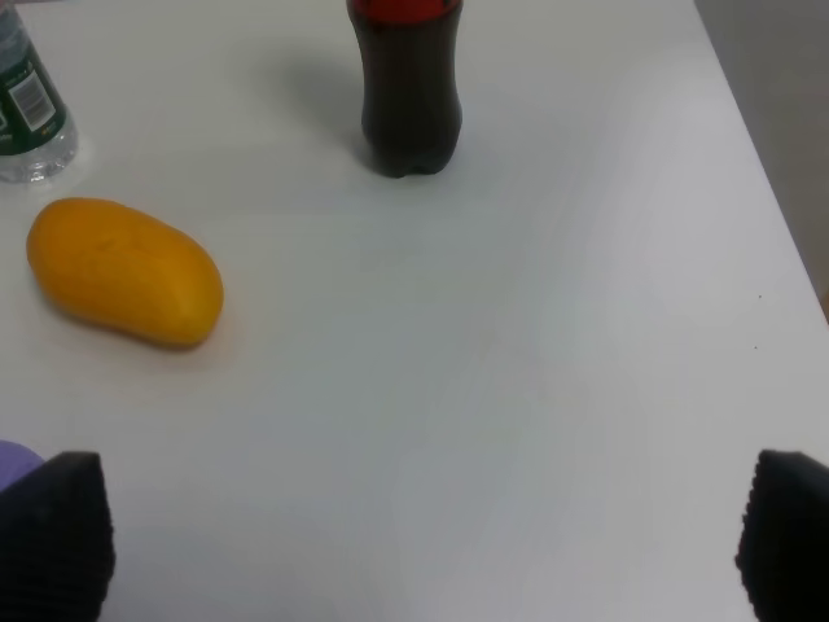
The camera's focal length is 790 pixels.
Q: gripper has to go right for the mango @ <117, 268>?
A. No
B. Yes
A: A
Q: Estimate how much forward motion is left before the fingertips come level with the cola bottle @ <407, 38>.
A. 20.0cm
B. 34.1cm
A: B
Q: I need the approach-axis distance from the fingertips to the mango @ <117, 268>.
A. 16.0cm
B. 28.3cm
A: B
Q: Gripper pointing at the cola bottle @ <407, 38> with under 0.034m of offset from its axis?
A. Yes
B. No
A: B
